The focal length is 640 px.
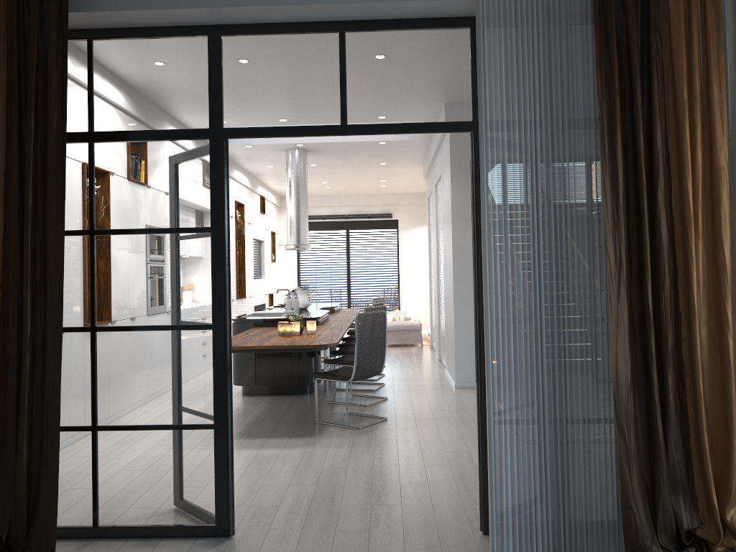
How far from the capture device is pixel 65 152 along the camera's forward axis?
302 centimetres

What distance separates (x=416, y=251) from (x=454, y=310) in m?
8.43

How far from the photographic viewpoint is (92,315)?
3376mm

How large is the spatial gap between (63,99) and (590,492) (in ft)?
10.3

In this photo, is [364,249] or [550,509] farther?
[364,249]

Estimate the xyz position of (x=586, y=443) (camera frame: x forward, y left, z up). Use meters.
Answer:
(3.02, -1.03, -0.88)

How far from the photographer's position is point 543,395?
3.06 metres

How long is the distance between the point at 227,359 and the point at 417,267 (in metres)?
12.7

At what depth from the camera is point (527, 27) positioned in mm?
3103

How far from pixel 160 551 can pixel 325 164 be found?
889 cm

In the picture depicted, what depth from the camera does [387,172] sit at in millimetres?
12606

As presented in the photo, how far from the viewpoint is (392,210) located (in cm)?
1591

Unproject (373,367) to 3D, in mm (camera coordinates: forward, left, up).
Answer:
(5830, -49, -991)

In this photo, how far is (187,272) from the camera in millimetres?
3372

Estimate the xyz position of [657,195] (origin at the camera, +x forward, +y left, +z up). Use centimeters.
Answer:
(298, -135, 30)

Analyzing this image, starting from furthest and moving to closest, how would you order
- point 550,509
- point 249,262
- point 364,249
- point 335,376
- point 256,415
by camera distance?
point 364,249
point 249,262
point 256,415
point 335,376
point 550,509

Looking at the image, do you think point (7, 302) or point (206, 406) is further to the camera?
point (206, 406)

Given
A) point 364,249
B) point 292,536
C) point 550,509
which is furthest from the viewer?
point 364,249

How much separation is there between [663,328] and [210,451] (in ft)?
7.68

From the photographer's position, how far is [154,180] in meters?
3.39

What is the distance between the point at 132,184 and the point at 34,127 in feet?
1.75

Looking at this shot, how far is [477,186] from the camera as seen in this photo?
3330mm
